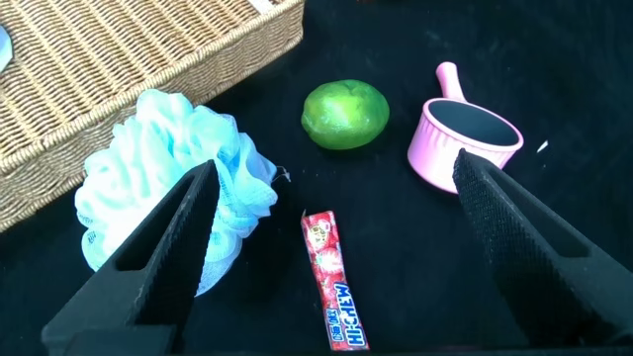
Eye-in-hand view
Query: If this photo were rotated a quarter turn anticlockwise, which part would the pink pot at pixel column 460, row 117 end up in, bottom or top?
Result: top
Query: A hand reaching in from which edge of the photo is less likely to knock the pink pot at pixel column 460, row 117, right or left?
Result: left
